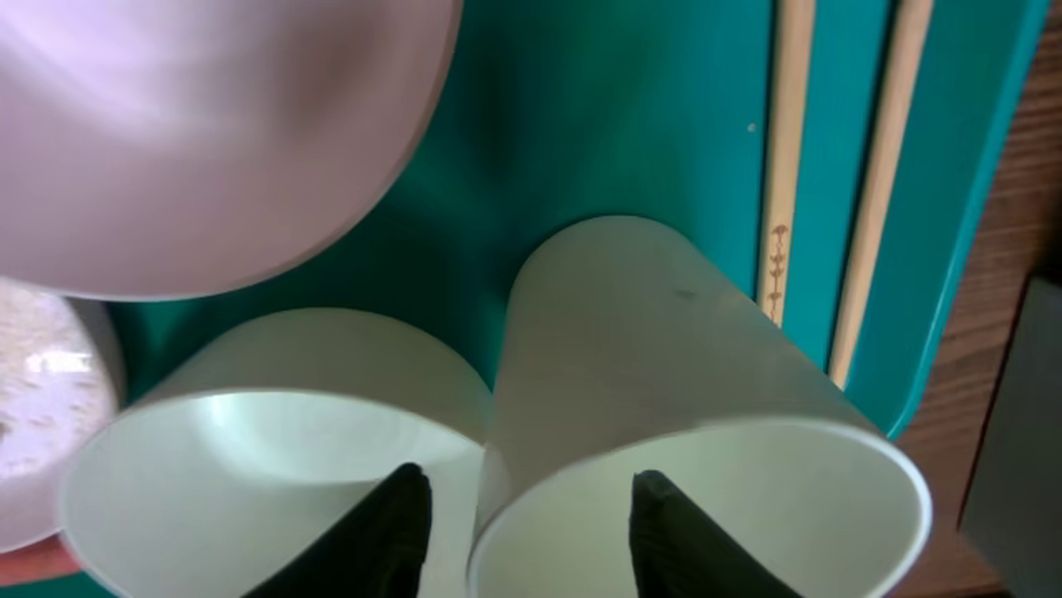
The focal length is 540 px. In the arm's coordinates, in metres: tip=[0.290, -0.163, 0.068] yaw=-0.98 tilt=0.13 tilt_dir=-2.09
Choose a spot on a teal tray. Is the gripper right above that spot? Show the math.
Teal tray: at (603, 110)
Spot straight below the gripper: (517, 304)
Gap right in the image: about 0.021 m
Gap up in the image: about 0.049 m
Image right, in the arm's axes = (cos(yaw), sin(yaw)) = (cos(-0.98), sin(-0.98)) = (0.557, -0.830)
Image up, in the arm's axes = (-sin(yaw), cos(yaw)) = (0.830, 0.557)
Move = gap right * image right + gap up * image up = 0.021 * (0.557, -0.830) + 0.049 * (0.830, 0.557) = (0.052, 0.010) m
Goal = tip + move = (0.290, -0.163) + (0.052, 0.010) = (0.342, -0.153) m
Distance to move = sqrt(0.052^2 + 0.010^2) = 0.053 m
Lined up (within 0.02 m)? 0.053 >= 0.02, so no
